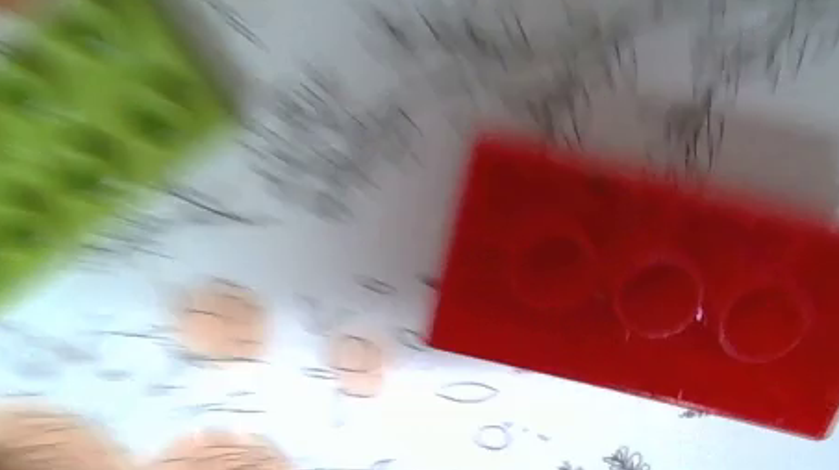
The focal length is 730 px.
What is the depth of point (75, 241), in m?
0.120
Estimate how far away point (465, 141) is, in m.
0.120
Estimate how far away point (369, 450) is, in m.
0.145
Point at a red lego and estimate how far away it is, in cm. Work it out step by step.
Pixel: (610, 276)
Edge pixels: (648, 397), (697, 195)
Span in the image = √((697 − 648)² + (397 − 195)²) = 208 px
Real span ≈ 3.1 cm
Depth = focal length × real span ÷ span in the image = 730 × 3.1 ÷ 208 = 10.9 cm
